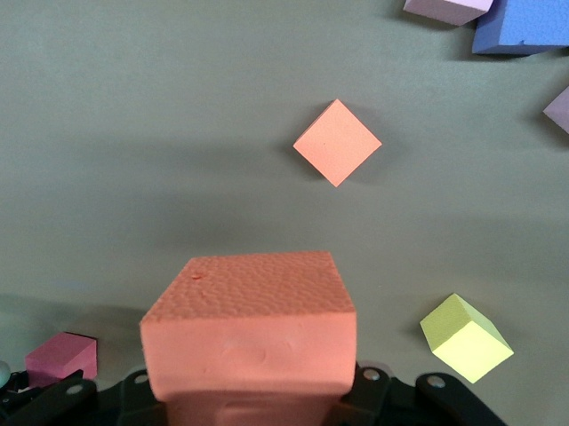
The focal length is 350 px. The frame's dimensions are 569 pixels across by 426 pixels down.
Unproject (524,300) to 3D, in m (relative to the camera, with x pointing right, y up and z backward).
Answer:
(0.288, -0.104, -0.412)

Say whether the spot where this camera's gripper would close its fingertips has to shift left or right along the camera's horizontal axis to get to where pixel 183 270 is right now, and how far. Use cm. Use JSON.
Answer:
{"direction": "left", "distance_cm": 2.8}

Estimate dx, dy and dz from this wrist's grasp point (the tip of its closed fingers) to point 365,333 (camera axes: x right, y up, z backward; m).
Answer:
(0.115, -0.097, -0.286)

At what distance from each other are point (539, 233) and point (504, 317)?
113mm

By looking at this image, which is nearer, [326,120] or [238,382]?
[238,382]

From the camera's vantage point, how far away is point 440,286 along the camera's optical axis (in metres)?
0.42

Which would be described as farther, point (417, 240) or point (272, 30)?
point (417, 240)

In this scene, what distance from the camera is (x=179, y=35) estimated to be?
1.187 feet

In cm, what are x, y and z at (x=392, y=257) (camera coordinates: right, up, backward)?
(12.7, -5.2, -41.4)

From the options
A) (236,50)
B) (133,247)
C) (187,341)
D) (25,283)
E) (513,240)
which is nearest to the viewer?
(187,341)

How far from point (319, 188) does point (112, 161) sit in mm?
251

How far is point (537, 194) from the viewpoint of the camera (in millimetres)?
372

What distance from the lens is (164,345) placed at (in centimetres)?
9.2

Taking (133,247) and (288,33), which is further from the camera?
(133,247)

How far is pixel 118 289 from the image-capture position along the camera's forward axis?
0.47m

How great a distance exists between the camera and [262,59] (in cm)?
36.1

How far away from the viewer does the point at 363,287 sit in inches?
16.92

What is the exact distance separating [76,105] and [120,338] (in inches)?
12.83

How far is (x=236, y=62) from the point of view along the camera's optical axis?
1.196 ft

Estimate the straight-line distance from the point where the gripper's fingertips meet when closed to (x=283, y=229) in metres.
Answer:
0.26

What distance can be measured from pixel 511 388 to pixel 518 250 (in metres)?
0.20

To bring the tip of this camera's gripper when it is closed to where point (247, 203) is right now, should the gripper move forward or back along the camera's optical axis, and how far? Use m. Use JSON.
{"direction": "forward", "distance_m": 0.248}

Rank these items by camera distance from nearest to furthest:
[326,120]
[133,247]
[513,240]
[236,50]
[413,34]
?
[326,120] < [413,34] < [236,50] < [513,240] < [133,247]

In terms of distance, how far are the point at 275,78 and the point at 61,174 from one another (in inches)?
11.45

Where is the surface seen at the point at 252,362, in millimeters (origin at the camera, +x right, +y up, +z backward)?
(-10, -41, -95)

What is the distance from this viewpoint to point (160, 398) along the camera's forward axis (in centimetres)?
9.7

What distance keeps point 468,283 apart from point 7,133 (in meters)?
0.59
